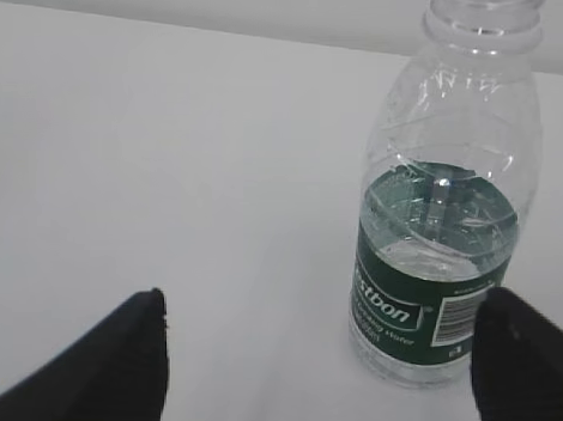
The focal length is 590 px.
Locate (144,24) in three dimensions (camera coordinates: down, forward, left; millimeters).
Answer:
(-158, 503, 116)

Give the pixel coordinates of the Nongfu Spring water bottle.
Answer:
(446,177)

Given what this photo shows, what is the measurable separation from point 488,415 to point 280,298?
0.189 meters

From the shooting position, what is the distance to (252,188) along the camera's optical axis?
13.77 inches

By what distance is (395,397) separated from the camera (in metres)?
0.251

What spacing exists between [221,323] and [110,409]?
0.634ft

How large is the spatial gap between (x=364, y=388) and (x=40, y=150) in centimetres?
25.4

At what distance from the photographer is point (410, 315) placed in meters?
0.214

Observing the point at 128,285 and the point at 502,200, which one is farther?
the point at 128,285

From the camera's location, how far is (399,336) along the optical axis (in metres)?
0.226

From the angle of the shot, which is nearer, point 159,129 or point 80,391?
point 80,391

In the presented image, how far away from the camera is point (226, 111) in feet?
1.336

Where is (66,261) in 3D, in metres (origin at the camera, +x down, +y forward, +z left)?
(0.026, 0.314, 0.110)

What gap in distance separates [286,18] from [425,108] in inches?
13.81

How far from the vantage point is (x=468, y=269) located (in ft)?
0.640

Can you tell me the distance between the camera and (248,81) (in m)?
0.435

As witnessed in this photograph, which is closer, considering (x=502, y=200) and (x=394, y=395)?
(x=502, y=200)

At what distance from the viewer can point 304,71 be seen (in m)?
0.444
